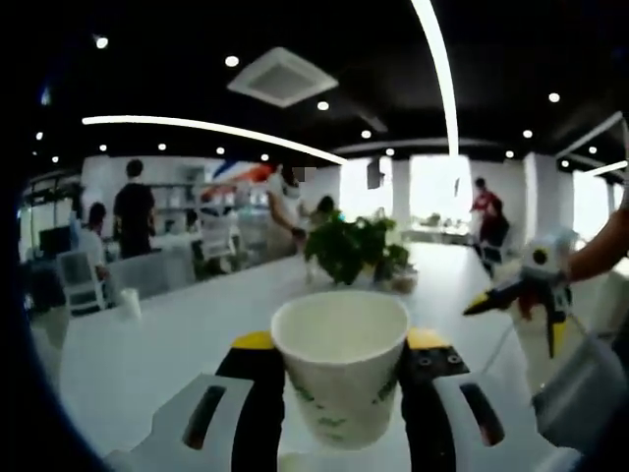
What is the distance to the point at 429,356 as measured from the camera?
75mm

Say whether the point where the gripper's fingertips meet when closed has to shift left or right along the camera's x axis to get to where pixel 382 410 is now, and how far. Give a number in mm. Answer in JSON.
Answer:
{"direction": "right", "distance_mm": 27}

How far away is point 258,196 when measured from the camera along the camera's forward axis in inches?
197.61

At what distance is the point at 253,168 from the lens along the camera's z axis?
17.148 ft

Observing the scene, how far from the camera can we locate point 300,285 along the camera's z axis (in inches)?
34.13

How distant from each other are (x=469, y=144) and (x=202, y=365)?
5.008 m

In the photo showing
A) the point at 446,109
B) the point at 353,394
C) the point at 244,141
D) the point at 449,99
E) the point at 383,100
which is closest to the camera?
the point at 353,394

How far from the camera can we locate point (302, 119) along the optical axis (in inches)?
137.81

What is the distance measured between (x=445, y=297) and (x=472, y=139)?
4.249 metres

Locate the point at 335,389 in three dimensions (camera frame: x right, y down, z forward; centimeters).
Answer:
(0.0, 6.3, 7.3)

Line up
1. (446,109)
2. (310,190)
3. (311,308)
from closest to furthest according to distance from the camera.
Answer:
(311,308)
(446,109)
(310,190)

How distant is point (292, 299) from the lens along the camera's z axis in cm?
72.6

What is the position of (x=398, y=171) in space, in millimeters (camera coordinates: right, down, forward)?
(1638, -1832, 5146)

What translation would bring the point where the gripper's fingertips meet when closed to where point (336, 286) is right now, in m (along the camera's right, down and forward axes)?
(0.004, 0.134, 0.717)

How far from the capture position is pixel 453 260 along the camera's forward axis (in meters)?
1.212

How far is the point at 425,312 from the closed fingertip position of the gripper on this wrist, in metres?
0.586

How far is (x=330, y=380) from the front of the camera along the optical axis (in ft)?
0.235

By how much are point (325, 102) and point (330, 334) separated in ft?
9.777

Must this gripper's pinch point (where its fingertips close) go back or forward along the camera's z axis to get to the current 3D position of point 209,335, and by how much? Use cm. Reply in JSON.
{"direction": "forward", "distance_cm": 32.5}

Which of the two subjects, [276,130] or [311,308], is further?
[276,130]

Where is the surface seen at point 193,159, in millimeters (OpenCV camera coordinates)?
(-3397, -1931, 3839)

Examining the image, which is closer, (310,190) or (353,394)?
(353,394)

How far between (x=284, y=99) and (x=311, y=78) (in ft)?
1.881

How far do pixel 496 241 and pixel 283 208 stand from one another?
8.426 feet

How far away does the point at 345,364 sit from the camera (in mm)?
69

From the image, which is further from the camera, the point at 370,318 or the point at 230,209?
the point at 230,209

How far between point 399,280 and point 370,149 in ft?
16.826
